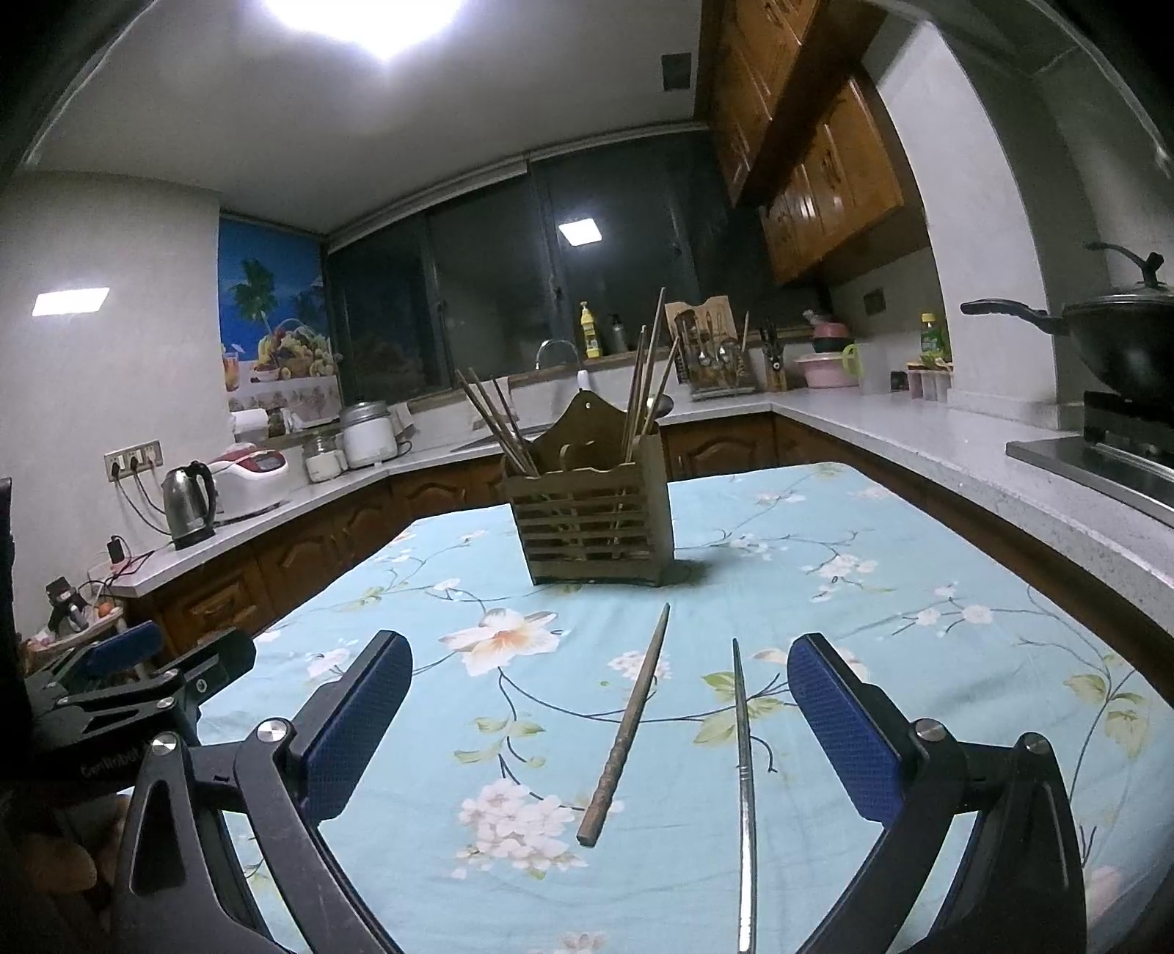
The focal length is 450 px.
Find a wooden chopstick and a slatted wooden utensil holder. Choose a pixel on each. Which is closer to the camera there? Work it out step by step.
Wooden chopstick: at (593, 820), depth ≈ 17.6 cm
Slatted wooden utensil holder: at (593, 518), depth ≈ 42.0 cm
Depths: 17.6 < 42.0
Closer to the camera: wooden chopstick
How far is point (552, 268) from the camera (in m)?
2.013
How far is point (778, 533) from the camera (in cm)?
46.7
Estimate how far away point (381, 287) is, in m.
2.163
